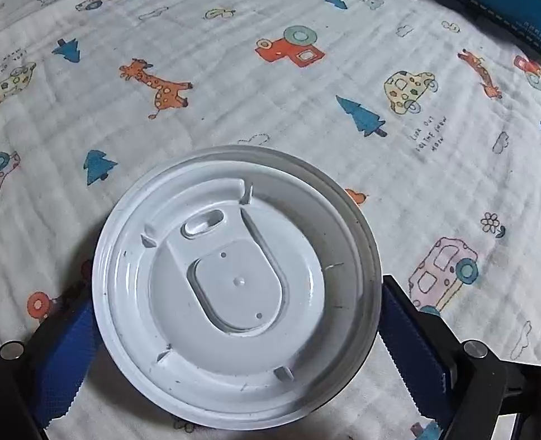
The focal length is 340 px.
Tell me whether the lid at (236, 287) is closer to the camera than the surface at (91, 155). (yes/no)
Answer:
yes
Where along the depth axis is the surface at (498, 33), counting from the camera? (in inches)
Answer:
about 9.0 in
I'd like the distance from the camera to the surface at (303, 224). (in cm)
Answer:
about 12.4 cm
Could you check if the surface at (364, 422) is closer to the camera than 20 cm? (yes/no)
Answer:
yes
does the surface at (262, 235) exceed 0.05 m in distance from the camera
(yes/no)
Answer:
yes
